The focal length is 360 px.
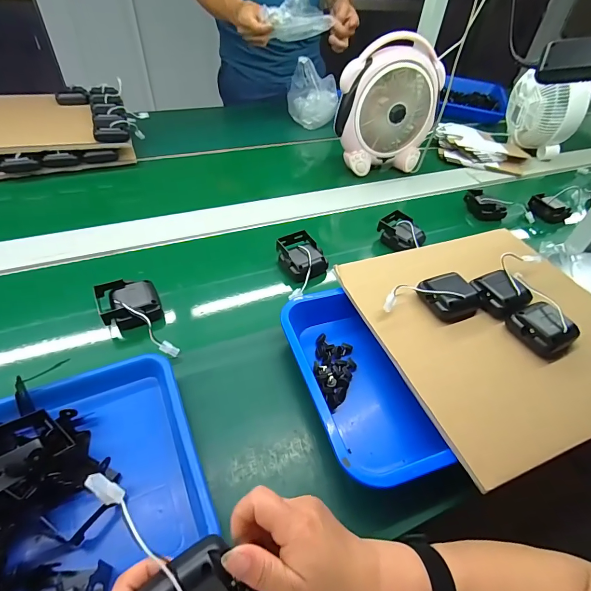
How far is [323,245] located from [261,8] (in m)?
0.593

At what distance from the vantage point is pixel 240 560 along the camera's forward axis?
0.757 ft

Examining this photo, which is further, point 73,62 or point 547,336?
point 73,62

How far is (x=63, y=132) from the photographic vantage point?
766 mm

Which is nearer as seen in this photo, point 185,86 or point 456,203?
point 456,203

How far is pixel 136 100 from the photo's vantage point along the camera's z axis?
1981mm

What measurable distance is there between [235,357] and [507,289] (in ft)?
1.293

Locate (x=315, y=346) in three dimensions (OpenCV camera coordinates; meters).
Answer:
(0.028, 0.072, 0.502)

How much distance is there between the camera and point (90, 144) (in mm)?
771

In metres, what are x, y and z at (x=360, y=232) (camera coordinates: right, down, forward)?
(0.185, -0.180, 1.016)

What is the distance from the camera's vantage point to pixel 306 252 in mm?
609

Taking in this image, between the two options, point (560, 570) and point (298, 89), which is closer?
point (560, 570)

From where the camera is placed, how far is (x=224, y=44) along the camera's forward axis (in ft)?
3.768

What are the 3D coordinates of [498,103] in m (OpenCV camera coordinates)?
(0.746, -0.708, 1.309)

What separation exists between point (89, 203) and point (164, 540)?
2.504 feet

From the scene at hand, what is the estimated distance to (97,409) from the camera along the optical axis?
16.38 inches

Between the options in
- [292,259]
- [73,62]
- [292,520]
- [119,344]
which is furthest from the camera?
[73,62]

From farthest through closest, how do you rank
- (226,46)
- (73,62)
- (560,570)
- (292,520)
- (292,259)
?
(73,62) → (226,46) → (292,259) → (560,570) → (292,520)

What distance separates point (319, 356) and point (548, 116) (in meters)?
0.996

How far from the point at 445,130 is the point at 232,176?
0.645 meters

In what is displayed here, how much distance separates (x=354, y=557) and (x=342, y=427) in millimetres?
173

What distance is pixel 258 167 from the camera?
44.31 inches

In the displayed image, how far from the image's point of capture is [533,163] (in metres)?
1.021
